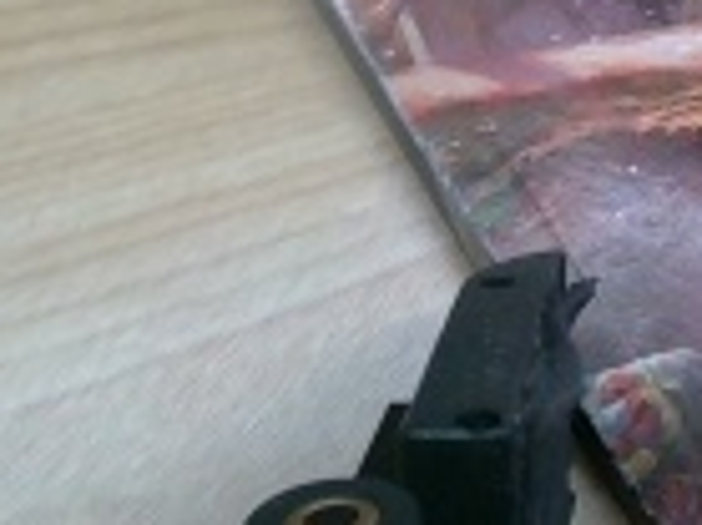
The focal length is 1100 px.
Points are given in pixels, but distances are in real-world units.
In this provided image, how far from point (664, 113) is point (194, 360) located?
0.182 feet

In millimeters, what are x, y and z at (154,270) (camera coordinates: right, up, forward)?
(-19, -1, 124)

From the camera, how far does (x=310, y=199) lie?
12.7 centimetres

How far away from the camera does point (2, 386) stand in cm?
11.8

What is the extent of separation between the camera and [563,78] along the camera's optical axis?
0.385 feet

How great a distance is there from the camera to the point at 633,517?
9.6 centimetres

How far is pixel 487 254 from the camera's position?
104 mm

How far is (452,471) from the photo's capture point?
7.2 cm

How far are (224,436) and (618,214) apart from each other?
0.149 ft

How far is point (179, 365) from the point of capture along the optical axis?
0.119m

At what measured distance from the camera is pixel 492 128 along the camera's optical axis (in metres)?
0.113

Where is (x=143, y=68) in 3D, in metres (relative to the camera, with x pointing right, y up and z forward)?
(-0.022, 0.022, 0.135)

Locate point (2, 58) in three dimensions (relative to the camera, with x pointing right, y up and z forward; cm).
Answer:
(-3.7, 2.3, 13.5)

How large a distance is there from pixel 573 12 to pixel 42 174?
0.060m

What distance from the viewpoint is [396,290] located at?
12.2cm
